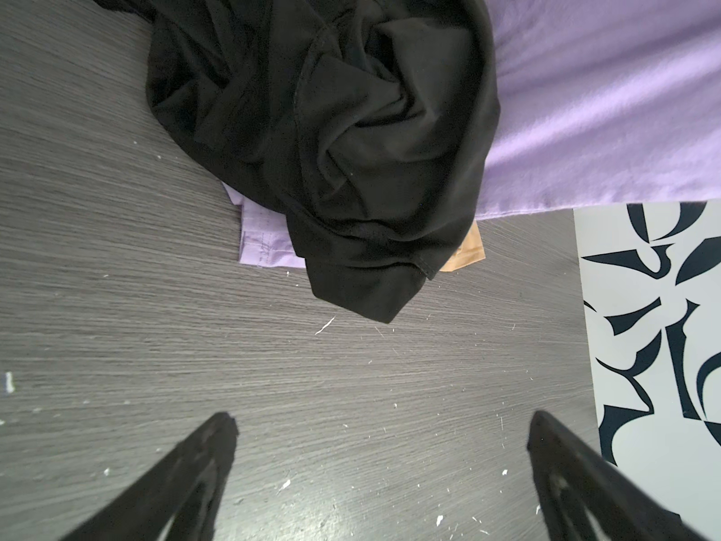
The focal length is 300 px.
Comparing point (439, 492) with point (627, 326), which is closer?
point (439, 492)

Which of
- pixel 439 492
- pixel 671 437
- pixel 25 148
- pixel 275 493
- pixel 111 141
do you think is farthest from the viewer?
pixel 671 437

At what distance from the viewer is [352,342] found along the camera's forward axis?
0.972 feet

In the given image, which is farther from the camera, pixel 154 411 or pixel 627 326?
pixel 627 326

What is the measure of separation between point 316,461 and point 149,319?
0.166 m

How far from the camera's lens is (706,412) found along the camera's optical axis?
557 millimetres

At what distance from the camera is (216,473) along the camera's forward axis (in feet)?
0.286

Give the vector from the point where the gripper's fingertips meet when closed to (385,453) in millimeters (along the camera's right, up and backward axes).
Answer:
(22, -120, -207)

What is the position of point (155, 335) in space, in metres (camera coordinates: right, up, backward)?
(-0.134, -0.039, -0.207)

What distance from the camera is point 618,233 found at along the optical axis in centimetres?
70.9

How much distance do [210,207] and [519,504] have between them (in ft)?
1.716

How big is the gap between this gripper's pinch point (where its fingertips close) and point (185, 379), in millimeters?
171

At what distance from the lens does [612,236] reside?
719mm

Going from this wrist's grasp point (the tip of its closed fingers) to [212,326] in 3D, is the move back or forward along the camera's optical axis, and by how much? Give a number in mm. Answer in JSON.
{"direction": "forward", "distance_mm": 131}

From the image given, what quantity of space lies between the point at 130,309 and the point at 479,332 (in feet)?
1.285

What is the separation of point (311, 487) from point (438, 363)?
7.26 inches

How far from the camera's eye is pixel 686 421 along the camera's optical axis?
1.894ft

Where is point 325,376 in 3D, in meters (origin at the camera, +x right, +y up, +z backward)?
(-0.030, -0.088, -0.275)

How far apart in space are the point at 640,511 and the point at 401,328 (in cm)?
27.8

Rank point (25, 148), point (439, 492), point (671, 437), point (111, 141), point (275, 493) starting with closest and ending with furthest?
point (25, 148) → point (111, 141) → point (275, 493) → point (439, 492) → point (671, 437)

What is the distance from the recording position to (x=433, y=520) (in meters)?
0.327

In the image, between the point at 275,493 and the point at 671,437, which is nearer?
the point at 275,493

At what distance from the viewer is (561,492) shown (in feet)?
0.268

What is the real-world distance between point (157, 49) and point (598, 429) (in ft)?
3.205

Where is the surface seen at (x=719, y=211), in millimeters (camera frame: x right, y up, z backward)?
(742, 113, -577)

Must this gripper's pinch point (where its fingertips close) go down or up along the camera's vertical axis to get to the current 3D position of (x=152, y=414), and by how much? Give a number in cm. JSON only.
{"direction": "down", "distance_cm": 3.7}

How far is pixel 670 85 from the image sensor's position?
4.64 inches
